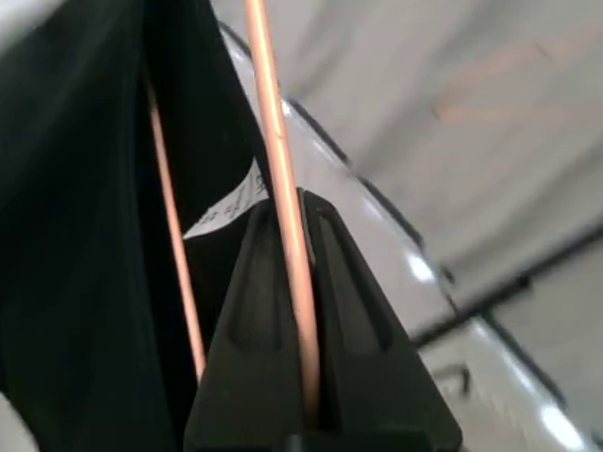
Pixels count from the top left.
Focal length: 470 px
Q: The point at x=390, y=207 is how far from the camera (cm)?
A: Around 166.4 centimeters.
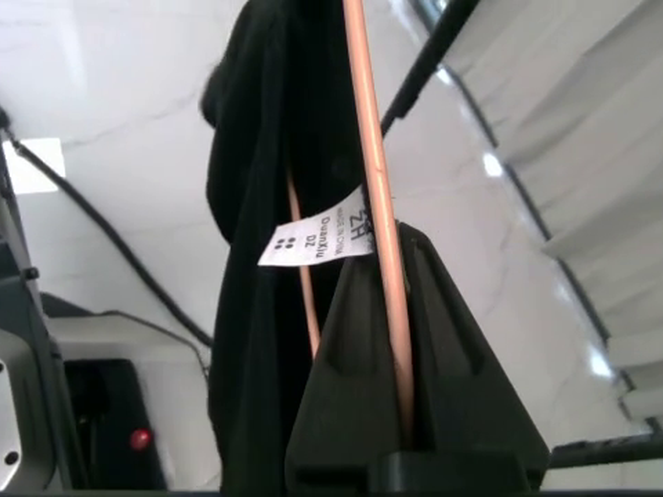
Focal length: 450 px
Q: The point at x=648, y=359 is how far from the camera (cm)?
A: Around 124.7 centimeters.
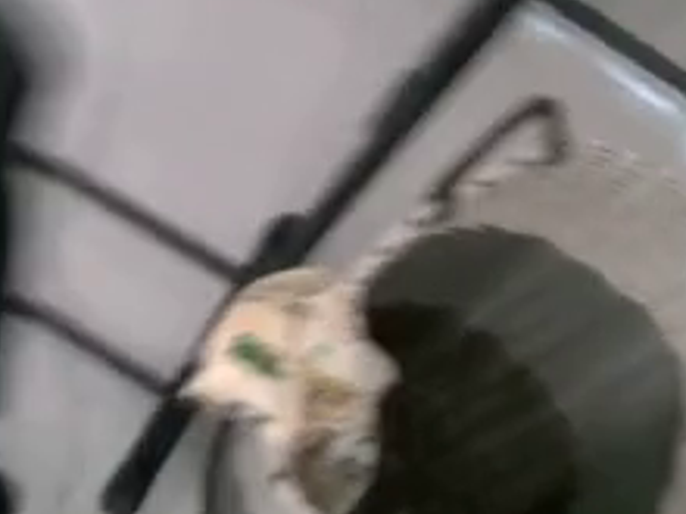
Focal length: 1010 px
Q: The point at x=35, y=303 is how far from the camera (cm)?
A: Around 104.6 centimeters.
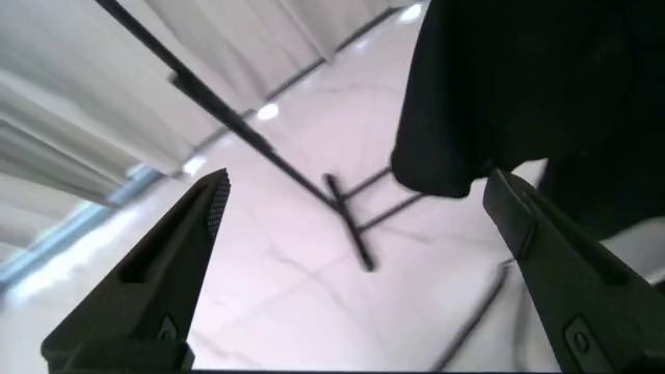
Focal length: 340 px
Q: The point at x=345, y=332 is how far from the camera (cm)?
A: Around 98.6 centimeters.
